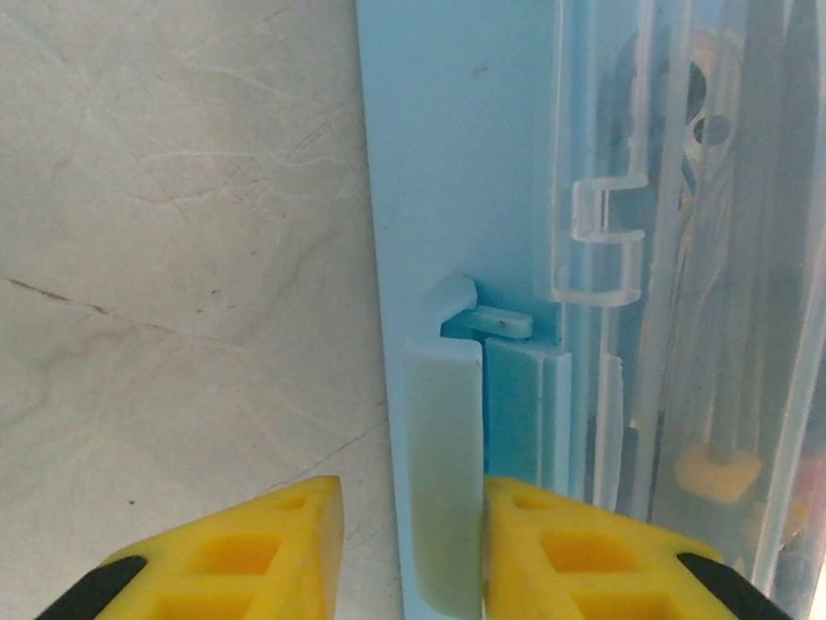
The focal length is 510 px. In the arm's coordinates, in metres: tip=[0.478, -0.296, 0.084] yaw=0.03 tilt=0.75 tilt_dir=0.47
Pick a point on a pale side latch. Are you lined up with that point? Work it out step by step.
Pale side latch: at (445, 479)
Where the gripper would land if lowered straight down: (410, 503)
Error right in the picture ≈ -0.003 m
Error up in the picture ≈ 0.010 m
Picture right, in the arm's axes = (cos(yaw), sin(yaw)) = (cos(0.03), sin(0.03)) = (1.000, 0.030)
Picture up, in the arm's axes = (-sin(yaw), cos(yaw)) = (-0.030, 1.000)
Move = error right × picture right + error up × picture up = -0.003 × (1.000, 0.030) + 0.010 × (-0.030, 1.000) = (-0.003, 0.010) m
Target = tip + move = (0.478, -0.296) + (-0.003, 0.010) = (0.475, -0.286) m
Distance to move = √((-0.003)² + 0.010²) = 0.010 m
Lined up (within 0.02 m)? 0.010 < 0.02, so yes
